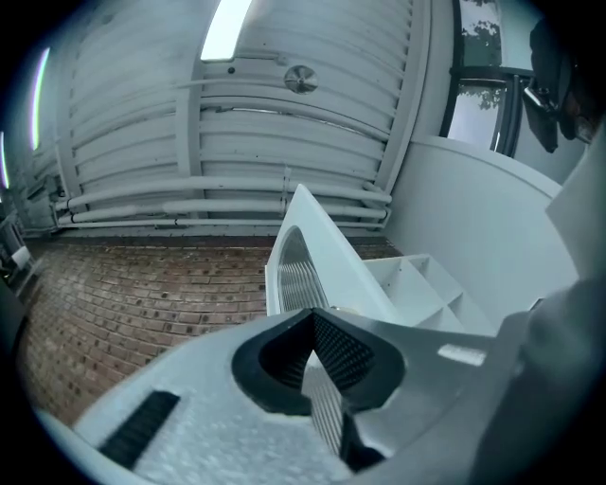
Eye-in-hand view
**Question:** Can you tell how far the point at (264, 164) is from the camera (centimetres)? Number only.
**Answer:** 114.0

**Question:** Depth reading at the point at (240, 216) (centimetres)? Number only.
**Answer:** 102.0

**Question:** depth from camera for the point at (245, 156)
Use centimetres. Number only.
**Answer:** 105.9

